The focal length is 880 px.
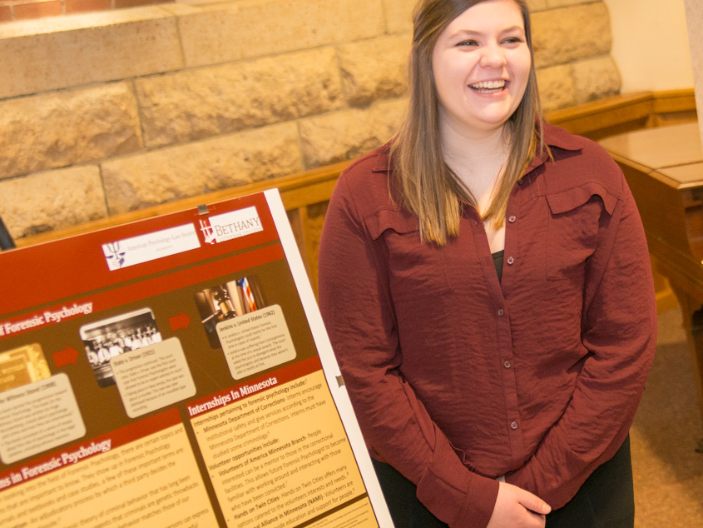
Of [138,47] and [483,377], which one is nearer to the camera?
[483,377]

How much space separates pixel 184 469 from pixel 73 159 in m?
2.24

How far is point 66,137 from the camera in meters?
3.15

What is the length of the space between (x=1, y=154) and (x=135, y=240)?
203 centimetres

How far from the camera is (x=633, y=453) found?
3.51 meters

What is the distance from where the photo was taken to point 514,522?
147 centimetres

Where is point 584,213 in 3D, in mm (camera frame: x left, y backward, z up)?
(-404, -1526, 87)

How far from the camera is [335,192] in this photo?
159 centimetres

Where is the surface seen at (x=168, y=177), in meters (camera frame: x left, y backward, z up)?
(0.69, -3.36, 0.33)

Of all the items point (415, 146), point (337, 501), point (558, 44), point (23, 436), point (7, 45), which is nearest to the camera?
point (23, 436)

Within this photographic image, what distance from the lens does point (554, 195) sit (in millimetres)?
1531

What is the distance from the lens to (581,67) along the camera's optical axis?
4663 millimetres

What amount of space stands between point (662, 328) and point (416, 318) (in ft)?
11.8

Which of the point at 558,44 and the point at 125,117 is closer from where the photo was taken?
the point at 125,117

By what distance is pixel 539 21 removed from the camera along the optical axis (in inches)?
176

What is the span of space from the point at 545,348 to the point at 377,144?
2458mm

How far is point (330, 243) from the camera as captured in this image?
157cm

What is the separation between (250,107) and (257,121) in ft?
0.22

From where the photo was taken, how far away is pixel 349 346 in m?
1.56

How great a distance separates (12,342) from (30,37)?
2.25 m

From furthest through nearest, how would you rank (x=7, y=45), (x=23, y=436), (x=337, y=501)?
(x=7, y=45) > (x=337, y=501) > (x=23, y=436)

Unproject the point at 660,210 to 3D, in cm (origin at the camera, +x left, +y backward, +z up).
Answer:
(-107, -303, 18)

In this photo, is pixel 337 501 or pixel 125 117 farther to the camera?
pixel 125 117
